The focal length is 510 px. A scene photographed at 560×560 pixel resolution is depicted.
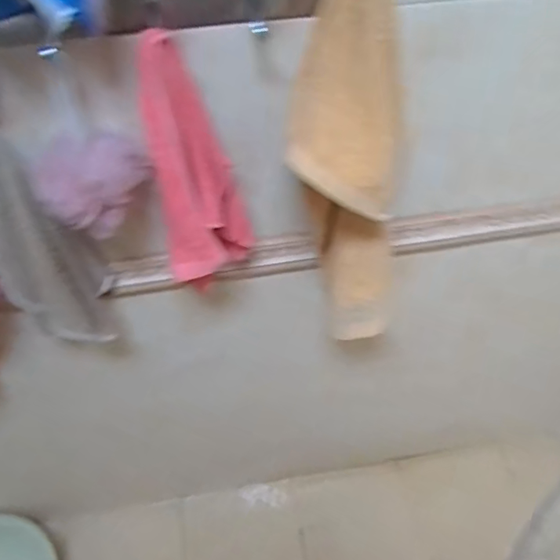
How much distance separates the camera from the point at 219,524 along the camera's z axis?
126.9cm

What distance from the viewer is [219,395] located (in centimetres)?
116.2

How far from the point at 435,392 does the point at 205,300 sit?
0.637 meters

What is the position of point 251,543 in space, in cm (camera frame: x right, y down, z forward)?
(-7.1, 65.2, 125.1)

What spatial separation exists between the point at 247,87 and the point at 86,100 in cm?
19.2

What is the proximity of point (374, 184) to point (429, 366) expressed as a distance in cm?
65.7

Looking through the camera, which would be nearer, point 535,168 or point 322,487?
point 535,168

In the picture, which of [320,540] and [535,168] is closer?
[535,168]

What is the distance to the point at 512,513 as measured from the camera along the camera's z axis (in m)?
1.272

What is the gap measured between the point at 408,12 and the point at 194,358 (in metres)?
0.743

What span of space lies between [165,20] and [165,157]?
0.443 feet

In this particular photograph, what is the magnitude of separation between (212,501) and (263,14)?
1.145m

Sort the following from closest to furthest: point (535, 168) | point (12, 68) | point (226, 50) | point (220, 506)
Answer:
point (12, 68) < point (226, 50) < point (535, 168) < point (220, 506)

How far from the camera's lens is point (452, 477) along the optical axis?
132.0cm

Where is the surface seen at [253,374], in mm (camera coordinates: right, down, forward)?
(-58, 208, 1118)

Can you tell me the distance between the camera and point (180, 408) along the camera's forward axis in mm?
1160

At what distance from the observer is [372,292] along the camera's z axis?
0.698 metres

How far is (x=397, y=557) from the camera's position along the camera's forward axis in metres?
1.229

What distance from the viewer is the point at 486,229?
796 mm

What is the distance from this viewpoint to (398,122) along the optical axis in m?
0.522

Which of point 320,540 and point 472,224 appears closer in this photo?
point 472,224

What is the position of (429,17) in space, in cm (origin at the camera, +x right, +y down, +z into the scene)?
(16.2, -28.4, 55.1)

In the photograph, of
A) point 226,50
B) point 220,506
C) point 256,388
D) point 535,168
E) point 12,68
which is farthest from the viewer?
point 220,506
